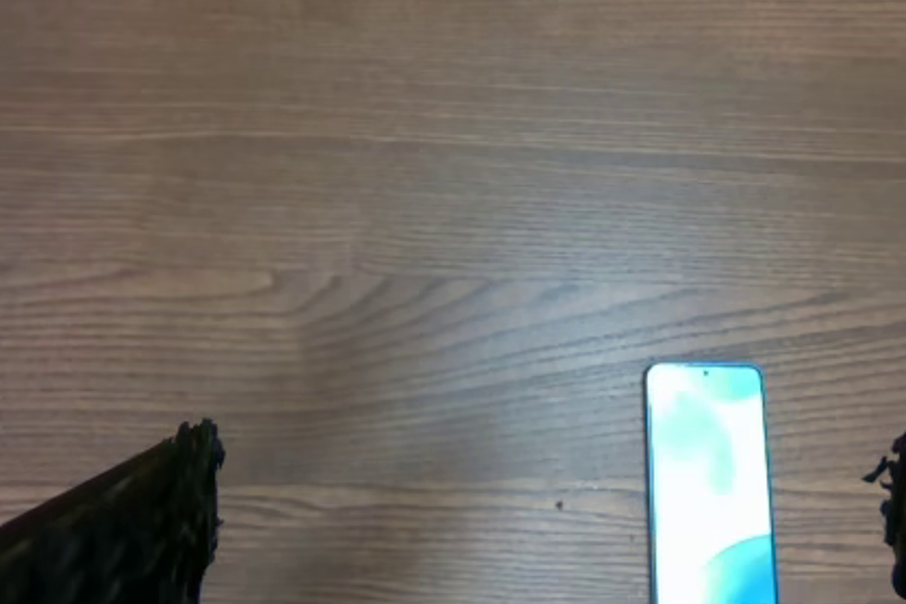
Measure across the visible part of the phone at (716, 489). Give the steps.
Real size ≈ 7.4 cm
Edge pixels: (648, 492), (767, 488)
Apparent size = √((767 - 648)² + (492 - 488)²) = 119 px
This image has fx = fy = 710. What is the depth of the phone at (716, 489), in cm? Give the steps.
Depth = focal length × real size / apparent size = 710 × 7.4 / 119 = 44.2 cm
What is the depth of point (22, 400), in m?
0.391
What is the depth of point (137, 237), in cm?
42.3
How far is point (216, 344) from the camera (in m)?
0.413
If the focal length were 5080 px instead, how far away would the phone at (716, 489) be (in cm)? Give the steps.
Depth = focal length × real size / apparent size = 5080 × 7.4 / 119 = 315.9 cm
